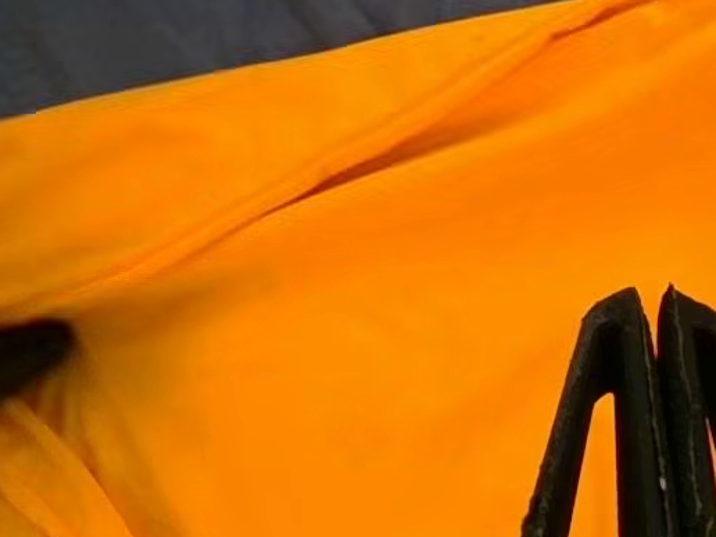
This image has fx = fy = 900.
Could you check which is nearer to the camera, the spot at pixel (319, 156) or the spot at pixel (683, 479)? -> That's the spot at pixel (683, 479).
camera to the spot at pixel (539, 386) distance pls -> That's 284 millimeters.
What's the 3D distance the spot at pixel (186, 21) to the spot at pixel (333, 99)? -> 91 millimeters or so.
